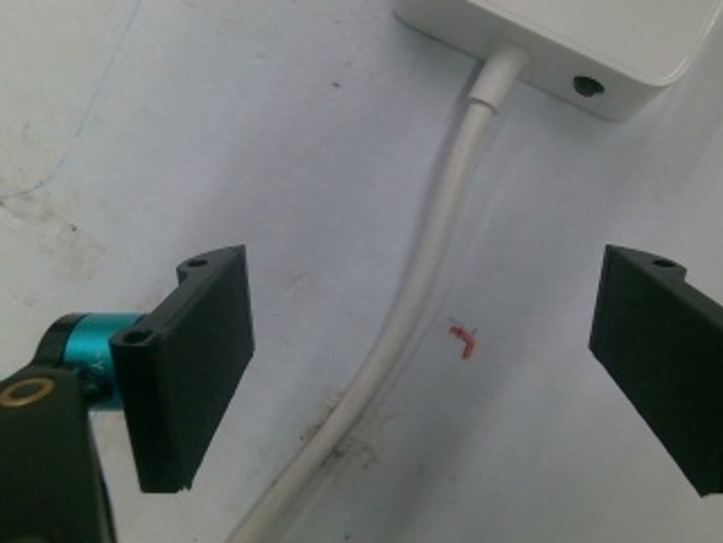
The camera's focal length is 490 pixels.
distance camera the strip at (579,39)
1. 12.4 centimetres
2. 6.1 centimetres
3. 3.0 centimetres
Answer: 1.
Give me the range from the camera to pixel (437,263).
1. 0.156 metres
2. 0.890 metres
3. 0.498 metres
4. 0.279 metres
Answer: 1.
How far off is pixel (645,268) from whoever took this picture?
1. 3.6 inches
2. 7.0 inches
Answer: 1.
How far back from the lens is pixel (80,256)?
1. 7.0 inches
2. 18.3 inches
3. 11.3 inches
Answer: 1.
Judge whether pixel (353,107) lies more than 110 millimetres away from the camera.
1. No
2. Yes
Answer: 2.
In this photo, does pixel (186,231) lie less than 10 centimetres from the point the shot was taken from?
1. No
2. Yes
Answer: 1.
